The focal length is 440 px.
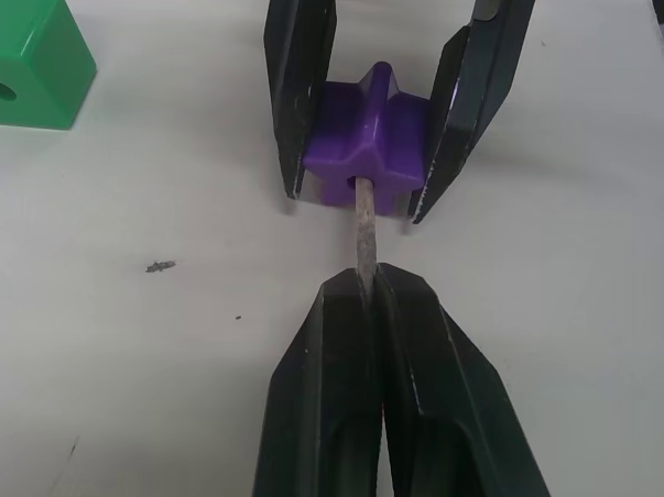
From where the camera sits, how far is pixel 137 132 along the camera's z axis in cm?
13.3

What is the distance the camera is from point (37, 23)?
0.115 m

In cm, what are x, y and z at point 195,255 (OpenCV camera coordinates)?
(-3.6, 0.2, 11.5)

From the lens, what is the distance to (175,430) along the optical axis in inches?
3.74

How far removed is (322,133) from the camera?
4.39 inches

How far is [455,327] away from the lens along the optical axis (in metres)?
0.071

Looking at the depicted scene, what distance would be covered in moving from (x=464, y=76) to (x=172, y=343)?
0.093 m

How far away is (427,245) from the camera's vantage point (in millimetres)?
122

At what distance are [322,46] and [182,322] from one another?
0.076m

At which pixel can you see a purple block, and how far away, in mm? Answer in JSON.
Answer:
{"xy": [368, 147], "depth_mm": 103}

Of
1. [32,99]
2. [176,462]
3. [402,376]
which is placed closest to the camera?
[402,376]

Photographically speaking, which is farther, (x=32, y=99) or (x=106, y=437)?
(x=32, y=99)

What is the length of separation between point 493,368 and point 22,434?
0.321 ft

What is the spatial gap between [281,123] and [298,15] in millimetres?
25

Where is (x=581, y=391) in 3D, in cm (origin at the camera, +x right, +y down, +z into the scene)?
(6.2, 3.5, 10.7)

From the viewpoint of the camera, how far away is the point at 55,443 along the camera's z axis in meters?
0.092

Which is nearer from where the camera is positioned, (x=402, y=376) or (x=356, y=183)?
(x=402, y=376)

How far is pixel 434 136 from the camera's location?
10.7cm
